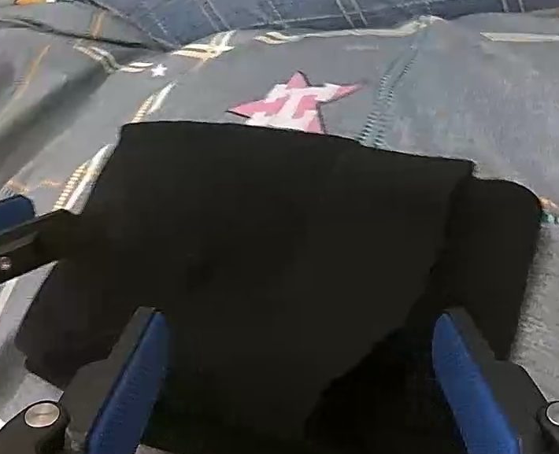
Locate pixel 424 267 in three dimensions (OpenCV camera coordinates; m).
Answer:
(0.046, 0.013, 0.148)

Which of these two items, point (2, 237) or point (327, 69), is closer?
point (2, 237)

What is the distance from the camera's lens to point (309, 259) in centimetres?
16.8

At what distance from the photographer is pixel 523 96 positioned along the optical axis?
24.9cm

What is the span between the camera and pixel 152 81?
1.529 ft

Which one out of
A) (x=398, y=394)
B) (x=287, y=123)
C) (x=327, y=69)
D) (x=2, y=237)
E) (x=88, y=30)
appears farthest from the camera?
(x=88, y=30)

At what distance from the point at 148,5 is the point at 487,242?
49.6 cm

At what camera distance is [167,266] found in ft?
0.639

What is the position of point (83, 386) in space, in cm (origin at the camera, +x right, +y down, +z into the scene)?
(-3.8, 3.2, 8.6)

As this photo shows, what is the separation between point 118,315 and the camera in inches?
7.50

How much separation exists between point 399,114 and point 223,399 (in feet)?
0.652

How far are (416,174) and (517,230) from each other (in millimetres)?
48

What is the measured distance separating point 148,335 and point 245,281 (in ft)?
0.233

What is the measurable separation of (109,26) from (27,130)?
0.174 meters

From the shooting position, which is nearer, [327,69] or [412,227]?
[412,227]

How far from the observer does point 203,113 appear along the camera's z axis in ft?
1.205

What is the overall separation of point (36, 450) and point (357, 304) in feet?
0.346

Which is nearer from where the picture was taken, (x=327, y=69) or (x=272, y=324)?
(x=272, y=324)

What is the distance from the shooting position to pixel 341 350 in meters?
0.140

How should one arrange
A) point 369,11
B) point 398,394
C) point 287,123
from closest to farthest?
point 398,394 → point 287,123 → point 369,11

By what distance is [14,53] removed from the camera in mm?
460

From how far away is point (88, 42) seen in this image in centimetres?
51.0

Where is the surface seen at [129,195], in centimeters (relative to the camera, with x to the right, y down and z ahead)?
(-7.3, -1.5, 22.8)
